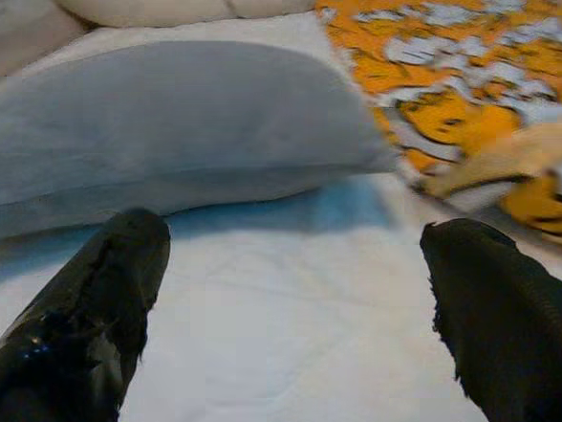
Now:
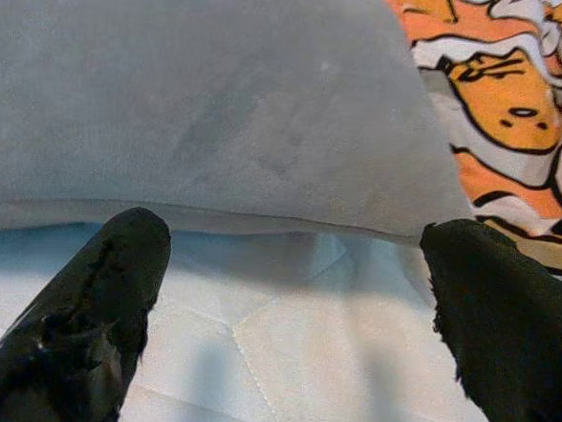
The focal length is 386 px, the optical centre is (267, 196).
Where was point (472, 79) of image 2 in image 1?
[417, 109]
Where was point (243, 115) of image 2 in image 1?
[266, 118]
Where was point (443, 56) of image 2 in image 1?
[397, 99]
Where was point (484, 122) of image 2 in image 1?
[425, 131]
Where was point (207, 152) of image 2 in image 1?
[252, 136]
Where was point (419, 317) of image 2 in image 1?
[391, 235]
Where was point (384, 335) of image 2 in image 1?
[369, 246]
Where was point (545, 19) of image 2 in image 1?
[470, 66]
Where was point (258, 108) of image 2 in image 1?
[273, 114]
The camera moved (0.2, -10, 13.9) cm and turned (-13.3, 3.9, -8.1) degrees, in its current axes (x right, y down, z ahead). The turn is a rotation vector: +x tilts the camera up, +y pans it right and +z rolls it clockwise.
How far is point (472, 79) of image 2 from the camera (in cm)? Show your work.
In image 1: (417, 109)
Lens distortion: small
Without the rotation = (417, 109) rotated by (13.3, -3.9, 8.1) degrees = (415, 34)
Disparity in x = 415 - 472 = -57 px
Pixels from centre = 415 - 267 = 148 px
Depth = (focal length * move right - pixels from centre * move ahead) / disparity = (386 * 0.2 - 148 * 13.9) / (-57) = (77.2 - 2057.2) / (-57) = -1980 / (-57) = 34.7 cm
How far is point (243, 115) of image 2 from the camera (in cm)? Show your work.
In image 1: (266, 118)
Lens distortion: small
Without the rotation = (266, 118) rotated by (13.3, -3.9, 8.1) degrees = (257, 17)
Disparity in y = 17 - 115 = -98 px
Pixels from centre = 17 - 196 = -179 px
Depth = (focal length * move down - pixels from centre * move ahead) / disparity = (386 * (-10) - (-179) * 13.9) / (-98) = (-3860 - (-2488.1)) / (-98) = -1371.9 / (-98) = 14.0 cm
